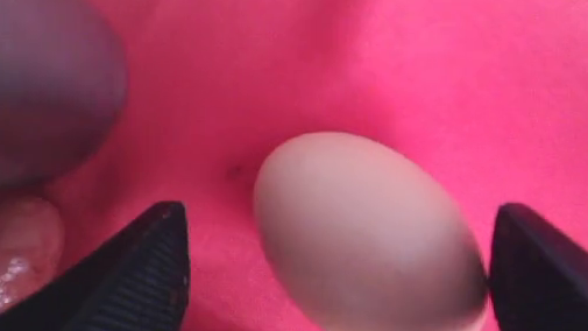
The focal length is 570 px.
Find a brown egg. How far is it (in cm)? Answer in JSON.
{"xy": [369, 246], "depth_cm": 11.6}
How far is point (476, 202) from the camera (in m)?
0.15
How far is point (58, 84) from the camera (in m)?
0.12
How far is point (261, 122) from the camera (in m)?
0.15
